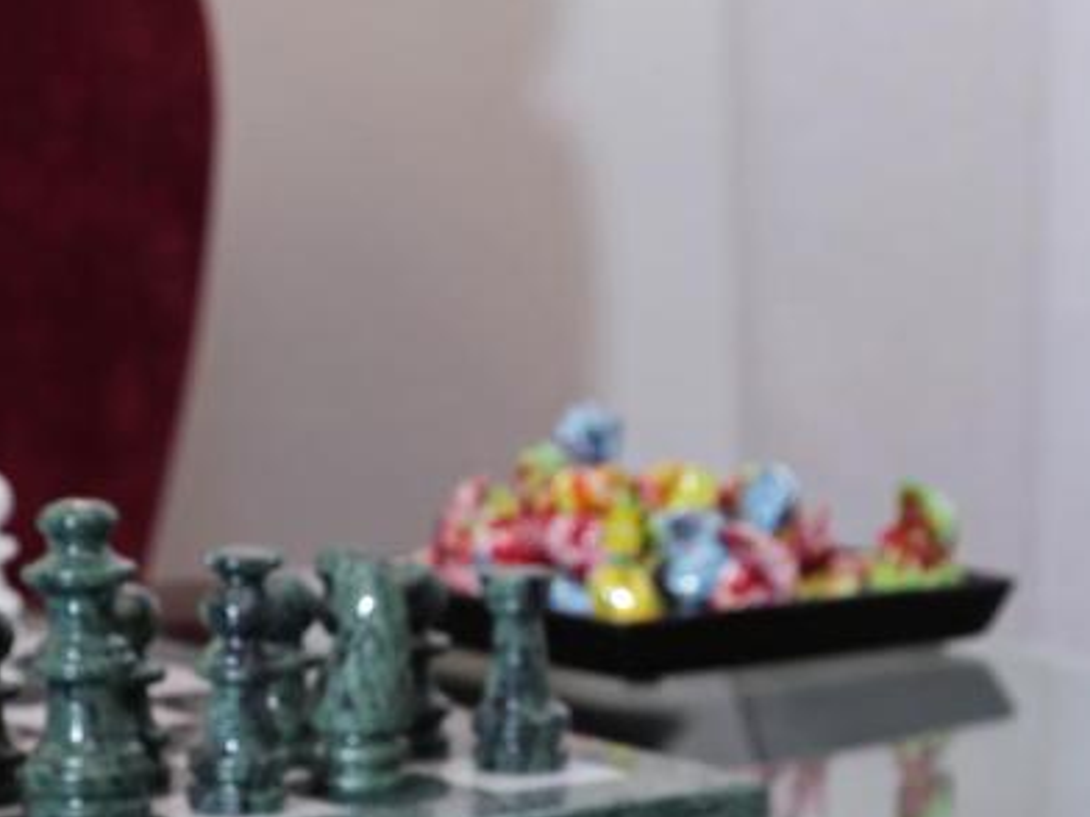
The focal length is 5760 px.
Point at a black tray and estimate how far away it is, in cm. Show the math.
Pixel: (752, 629)
Edges: (457, 640), (1002, 607)
Size in pixels = √((1002 − 457)² + (640 − 607)²) = 546 px
Physical size ≈ 18.4 cm
Distance from the camera = focal length × physical size ÷ size in pixels = 5760 × 18.4 ÷ 546 = 194.1 cm
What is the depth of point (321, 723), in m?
1.58
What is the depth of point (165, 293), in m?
2.62
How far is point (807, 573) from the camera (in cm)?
198.2
